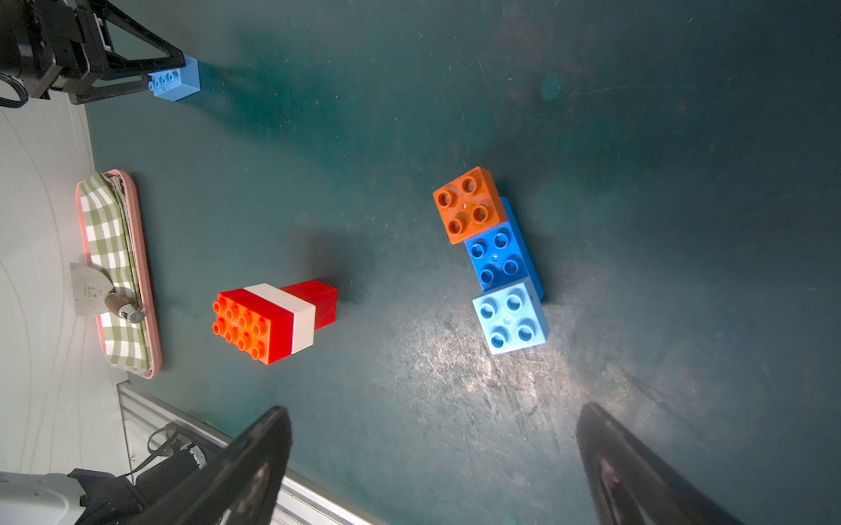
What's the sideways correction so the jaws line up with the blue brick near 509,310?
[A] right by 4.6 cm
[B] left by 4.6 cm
A
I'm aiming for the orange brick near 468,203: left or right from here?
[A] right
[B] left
A
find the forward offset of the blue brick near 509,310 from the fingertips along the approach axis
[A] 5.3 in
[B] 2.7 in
B
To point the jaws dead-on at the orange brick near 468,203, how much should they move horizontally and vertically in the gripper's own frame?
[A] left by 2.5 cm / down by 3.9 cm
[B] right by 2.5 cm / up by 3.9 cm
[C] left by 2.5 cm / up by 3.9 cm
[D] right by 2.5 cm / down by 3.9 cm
B
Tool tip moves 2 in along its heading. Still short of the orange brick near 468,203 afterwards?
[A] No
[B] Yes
B
